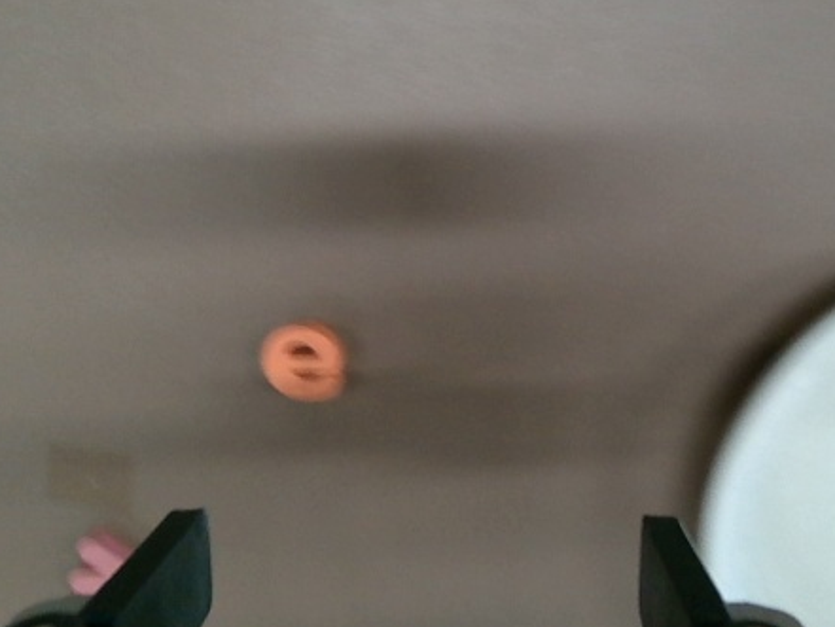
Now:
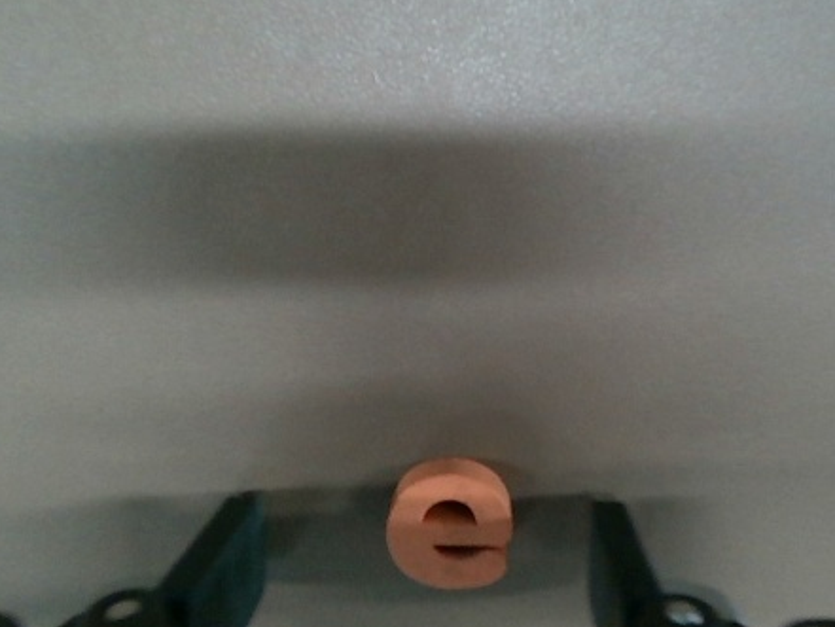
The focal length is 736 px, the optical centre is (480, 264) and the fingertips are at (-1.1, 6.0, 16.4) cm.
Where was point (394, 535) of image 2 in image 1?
[268, 366]
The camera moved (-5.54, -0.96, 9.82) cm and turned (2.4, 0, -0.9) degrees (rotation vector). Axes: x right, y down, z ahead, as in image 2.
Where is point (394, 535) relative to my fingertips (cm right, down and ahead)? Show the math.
Same point in image 1: (268, 366)
Lens distortion: small
Without the rotation = (268, 366) rotated by (-2.4, 0, 0.9) degrees = (265, 394)
Shift in y = 394 − 535 = -141 px
Pixels from centre = 394 − 264 = 130 px
Depth = (focal length × move down − pixels from centre × move ahead) ÷ shift = (736 × (-0.96) − 130 × 9.82) ÷ (-141) = (-706.56 − 1276.6) ÷ (-141) = -1983.16 ÷ (-141) = 14.1 cm
Right of the camera = (x − centre x) × depth ÷ focal length = (394 − 480) × 14.1 ÷ 736 = -1.6 cm
Down from the camera = (y − centre y) × depth ÷ focal length = (535 − 264) × 14.1 ÷ 736 = 5.2 cm
From the fingertips = (right, down, depth) − fingertips = (-1.6, 5.2, 14.1) − (-1.1, 6.0, 16.4) = (-0.5, -0.8, -2.3) cm
Between the fingers? maybe
